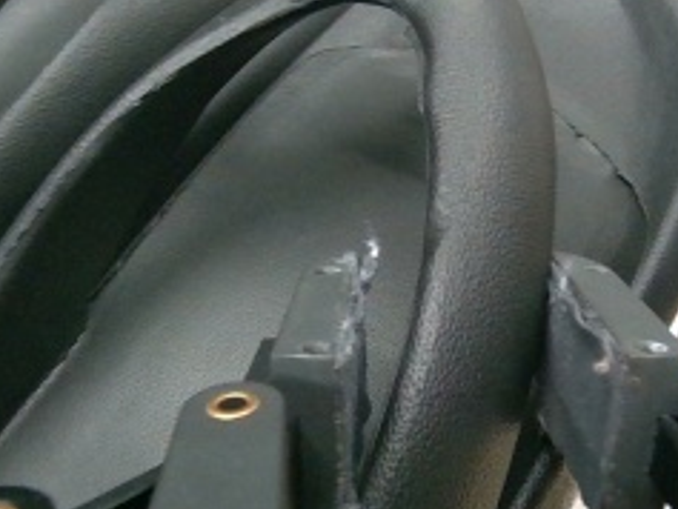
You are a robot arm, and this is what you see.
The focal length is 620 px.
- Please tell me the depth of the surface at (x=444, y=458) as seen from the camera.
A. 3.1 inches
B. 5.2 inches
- A.
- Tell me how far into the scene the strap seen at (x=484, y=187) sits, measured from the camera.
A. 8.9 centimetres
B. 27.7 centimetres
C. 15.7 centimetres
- A.
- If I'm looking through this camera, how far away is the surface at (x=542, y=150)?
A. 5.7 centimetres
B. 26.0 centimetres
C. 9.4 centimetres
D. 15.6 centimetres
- C.
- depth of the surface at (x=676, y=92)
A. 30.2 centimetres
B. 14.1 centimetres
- B.
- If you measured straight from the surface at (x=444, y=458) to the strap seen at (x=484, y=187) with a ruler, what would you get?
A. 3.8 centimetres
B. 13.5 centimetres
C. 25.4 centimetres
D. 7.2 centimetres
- A.
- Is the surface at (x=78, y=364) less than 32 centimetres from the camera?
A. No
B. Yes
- B.
